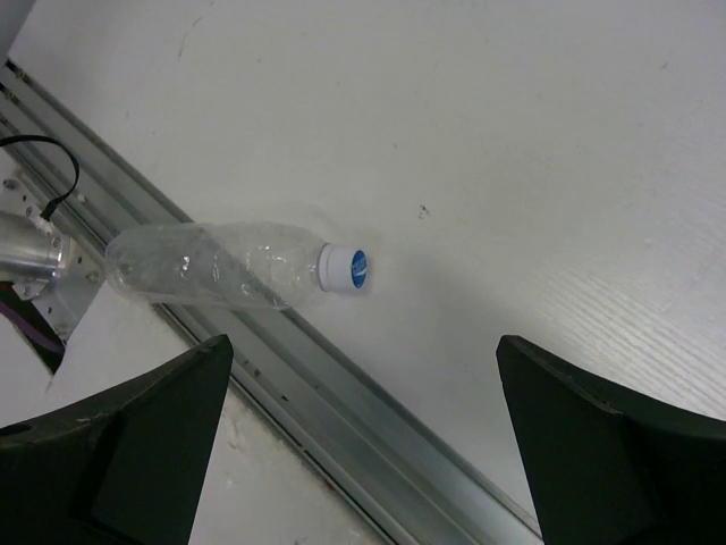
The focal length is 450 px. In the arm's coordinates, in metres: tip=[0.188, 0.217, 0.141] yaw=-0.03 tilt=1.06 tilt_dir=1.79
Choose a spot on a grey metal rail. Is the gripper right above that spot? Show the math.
Grey metal rail: at (412, 487)
Spot straight below the gripper: (458, 347)
Gap right in the image ~ -0.033 m
Gap up in the image ~ -0.090 m
Image right, in the arm's axes = (cos(yaw), sin(yaw)) = (cos(-0.03), sin(-0.03)) = (1.000, -0.030)
Image up, in the arm's axes = (-sin(yaw), cos(yaw)) = (0.030, 1.000)
Move = gap right * image right + gap up * image up = -0.033 * (1.000, -0.030) + (-0.090) * (0.030, 1.000) = (-0.036, -0.089) m
New position = tip + move = (0.188, 0.217) + (-0.036, -0.089) = (0.152, 0.128) m
Length of the move = sqrt((-0.036)**2 + (-0.089)**2) = 0.096 m
Lined up (within 0.02 m)? 0.096 >= 0.02, so no
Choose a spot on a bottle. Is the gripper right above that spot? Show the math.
Bottle: at (253, 263)
Spot straight below the gripper: (458, 347)
Gap right in the image ~ -0.123 m
Gap up in the image ~ 0.055 m
Image right, in the arm's axes = (cos(yaw), sin(yaw)) = (cos(-0.03), sin(-0.03)) = (1.000, -0.030)
Image up, in the arm's axes = (-sin(yaw), cos(yaw)) = (0.030, 1.000)
Move = gap right * image right + gap up * image up = -0.123 * (1.000, -0.030) + 0.055 * (0.030, 1.000) = (-0.121, 0.059) m
New position = tip + move = (0.188, 0.217) + (-0.121, 0.059) = (0.067, 0.276) m
Length of the move = sqrt((-0.121)**2 + 0.059**2) = 0.135 m
Lined up (within 0.02 m)? 0.135 >= 0.02, so no
